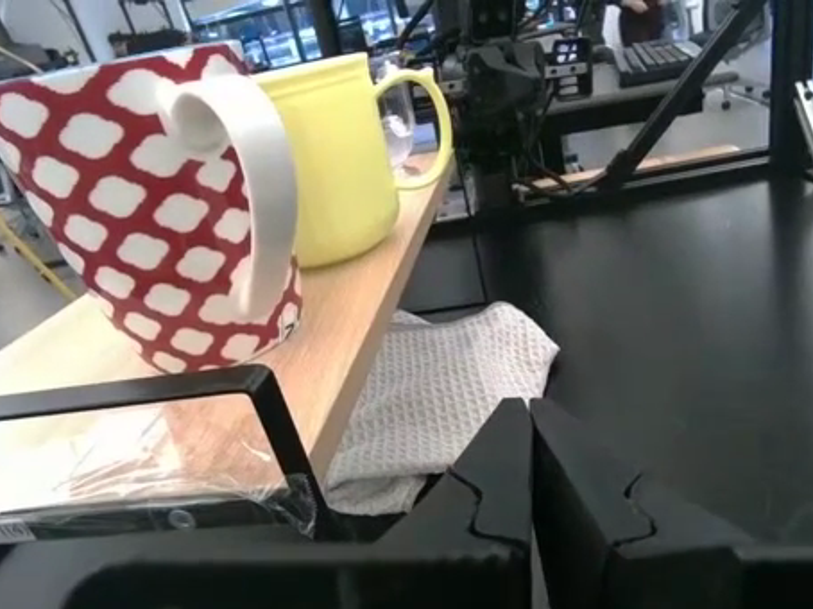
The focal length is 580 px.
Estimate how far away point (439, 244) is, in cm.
71.5
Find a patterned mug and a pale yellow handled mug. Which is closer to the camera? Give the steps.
Patterned mug: at (138, 140), depth: about 16.5 cm
Pale yellow handled mug: at (321, 92), depth: about 24.7 cm
Depths: 16.5 < 24.7
Answer: patterned mug
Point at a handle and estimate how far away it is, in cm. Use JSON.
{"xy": [217, 110], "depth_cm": 15.5}
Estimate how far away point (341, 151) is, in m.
0.261
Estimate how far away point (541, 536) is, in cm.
9.0
